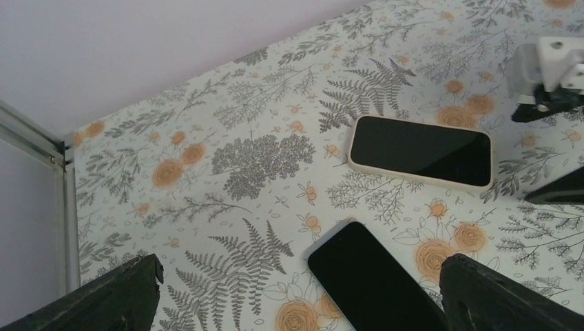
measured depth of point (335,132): 376 mm
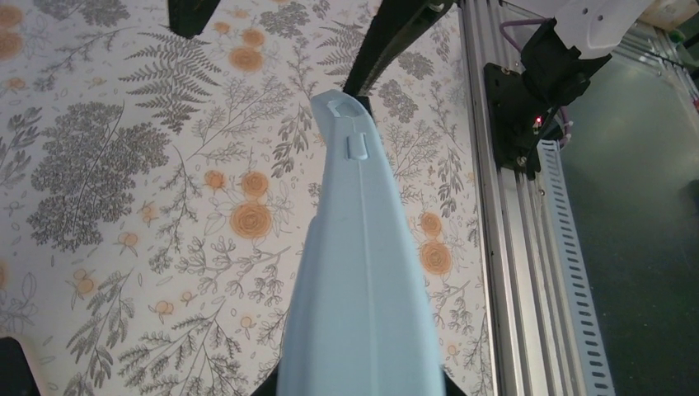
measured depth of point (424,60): 550 mm
